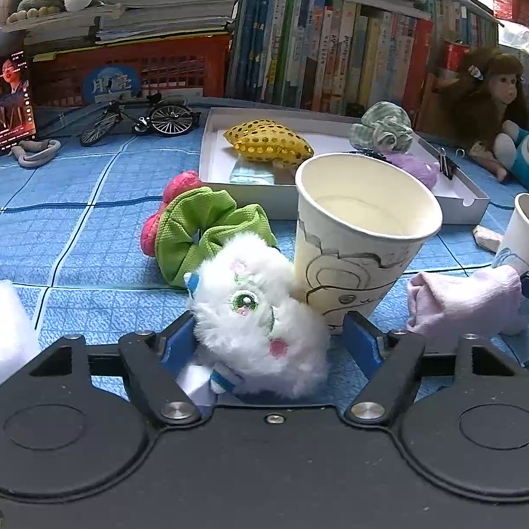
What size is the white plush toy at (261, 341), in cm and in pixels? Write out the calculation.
Physical size ≈ 8.0 cm
Edges: (213, 256), (293, 398)
Size in pixels = √((293 - 213)² + (398 - 256)²) = 163 px
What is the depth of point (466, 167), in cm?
46.2
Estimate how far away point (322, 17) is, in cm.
45.6
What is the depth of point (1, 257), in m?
0.20
